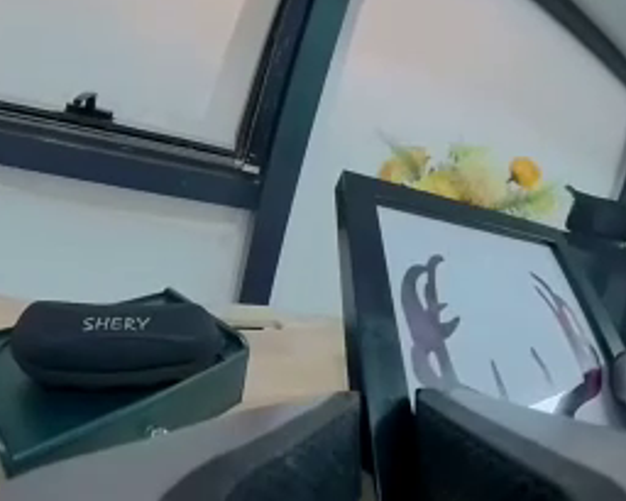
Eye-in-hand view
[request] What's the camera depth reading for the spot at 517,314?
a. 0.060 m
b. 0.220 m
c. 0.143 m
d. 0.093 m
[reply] c
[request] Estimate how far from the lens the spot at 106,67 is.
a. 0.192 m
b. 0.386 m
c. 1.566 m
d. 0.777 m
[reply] d
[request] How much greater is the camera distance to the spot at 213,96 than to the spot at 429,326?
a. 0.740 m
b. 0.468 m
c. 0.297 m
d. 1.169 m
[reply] a
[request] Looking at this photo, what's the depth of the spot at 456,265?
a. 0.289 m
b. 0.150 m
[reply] b
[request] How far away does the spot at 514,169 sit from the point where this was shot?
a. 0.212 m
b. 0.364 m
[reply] b
